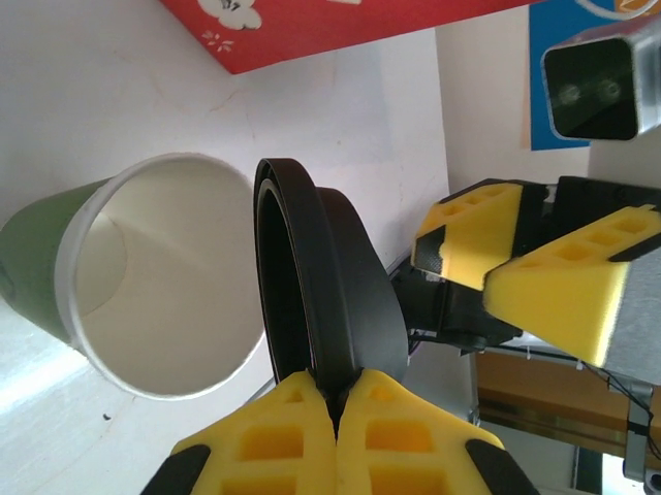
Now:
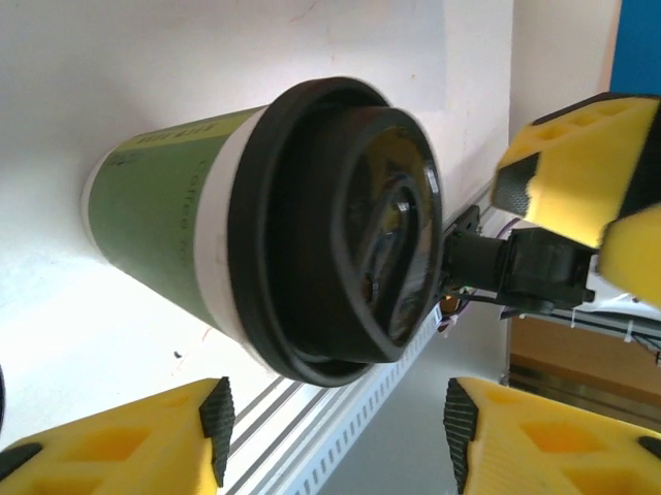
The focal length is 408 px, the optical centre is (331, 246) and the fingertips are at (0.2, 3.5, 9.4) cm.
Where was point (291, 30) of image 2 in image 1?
[210, 118]
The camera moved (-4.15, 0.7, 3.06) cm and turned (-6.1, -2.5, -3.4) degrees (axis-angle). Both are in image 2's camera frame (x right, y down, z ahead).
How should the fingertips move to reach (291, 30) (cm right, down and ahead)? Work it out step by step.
Match in image 1: (210, 118)
Lens distortion: small
Without the rotation = (210, 118) rotated by (6.1, 2.5, 3.4) degrees = (234, 64)
Disparity in x = 234 - 291 = -57 px
Pixels from centre = 234 - 331 = -97 px
Depth = (focal length * move right - pixels from centre * move ahead) / disparity = (408 * (-4.15) - (-97) * 3.06) / (-57) = (-1693.2 - (-296.82)) / (-57) = -1396.38 / (-57) = 24.5 cm
Right of the camera ≈ -2.4 cm
Down from the camera ≈ -13.2 cm
Offset = (right, down, depth) - fingertips = (-2.4, -13.2, 24.5) - (0.2, 3.5, 9.4) = (-2.6, -16.7, 15.1) cm
Between the fingers? no
